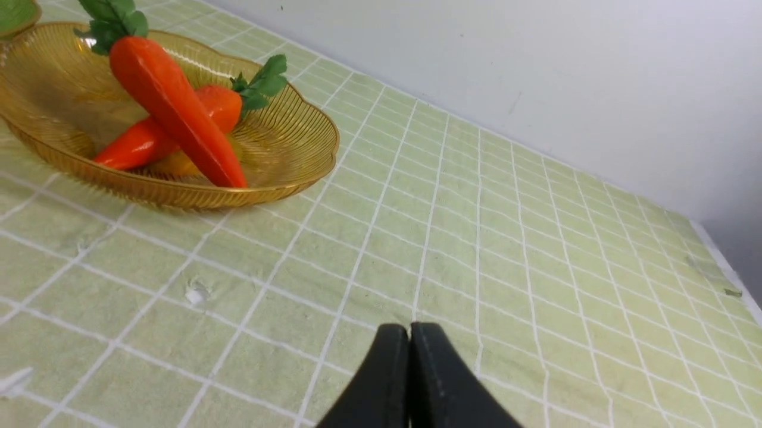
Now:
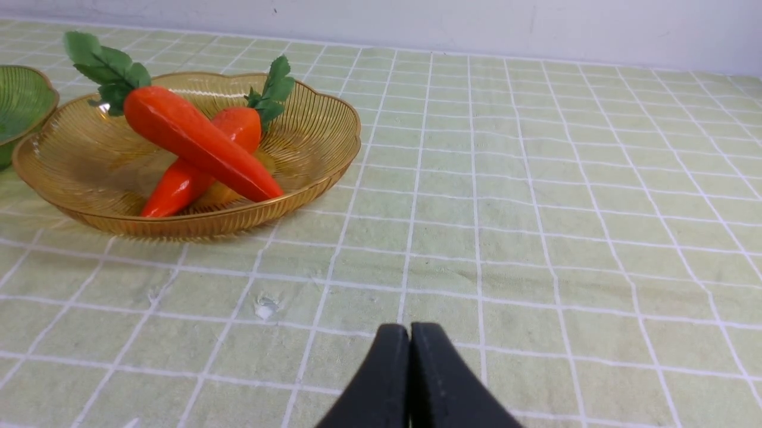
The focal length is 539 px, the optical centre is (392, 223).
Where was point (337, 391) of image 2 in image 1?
[248, 397]
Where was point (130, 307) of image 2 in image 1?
[55, 249]
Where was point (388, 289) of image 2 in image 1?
[324, 310]
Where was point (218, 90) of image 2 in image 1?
[207, 64]
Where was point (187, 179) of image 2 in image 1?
[152, 140]
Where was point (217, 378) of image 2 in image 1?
[129, 350]
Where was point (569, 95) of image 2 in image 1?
[528, 181]
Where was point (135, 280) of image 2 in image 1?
[67, 224]
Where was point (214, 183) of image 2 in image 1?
[176, 152]
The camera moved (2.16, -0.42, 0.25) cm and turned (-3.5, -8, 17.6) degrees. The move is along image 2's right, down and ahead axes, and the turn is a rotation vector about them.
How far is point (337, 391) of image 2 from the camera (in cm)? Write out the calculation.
Same point in image 1: (248, 397)
Lens distortion: small
Corrected for the turn = (248, 397) rotated by (3.5, 8, -17.6) degrees = (379, 381)
Disparity in x = 379 - 337 = 42 px
Pixels from centre = 379 - 392 = -13 px
Depth = (focal length · move right - pixels from centre · move ahead) / disparity = (539 · 2.16 - (-13) · 0.25) / 42 = (1164.24 - (-3.25)) / 42 = 1167.49 / 42 = 27.8 cm
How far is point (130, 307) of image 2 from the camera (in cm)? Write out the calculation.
Same point in image 1: (55, 249)
Lens distortion: small
Corrected for the turn = (55, 249) rotated by (3.5, 8, -17.6) degrees = (169, 298)
Disparity in x = 169 - 130 = 39 px
Pixels from centre = 169 - 392 = -223 px
Depth = (focal length · move right - pixels from centre · move ahead) / disparity = (539 · 2.16 - (-223) · 0.25) / 39 = (1164.24 - (-55.75)) / 39 = 1219.99 / 39 = 31.3 cm
